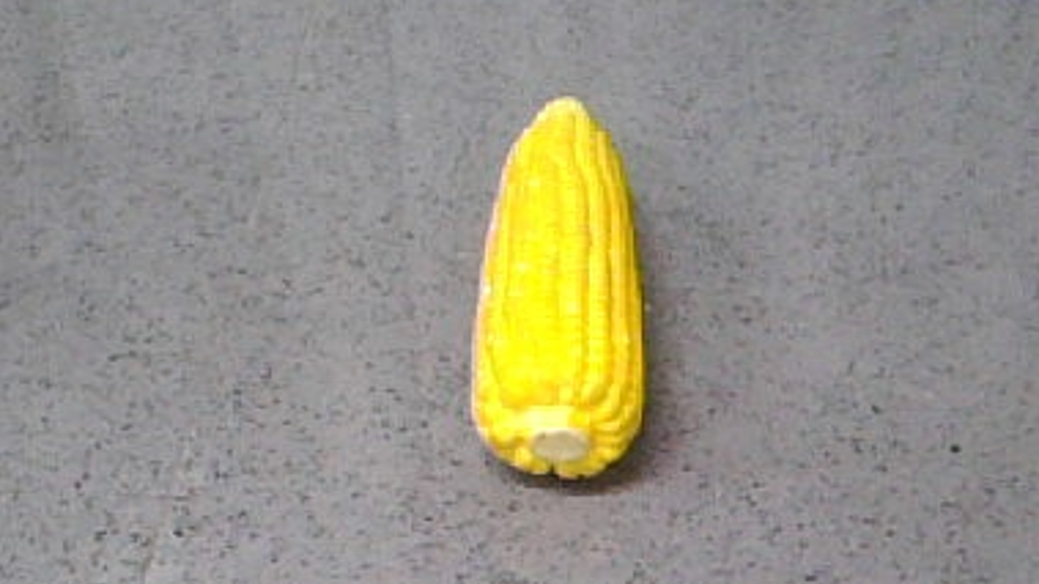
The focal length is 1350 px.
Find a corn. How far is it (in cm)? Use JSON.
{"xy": [557, 398], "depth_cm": 37.9}
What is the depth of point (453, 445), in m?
0.418
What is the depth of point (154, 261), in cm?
48.1
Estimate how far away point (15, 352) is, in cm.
44.7
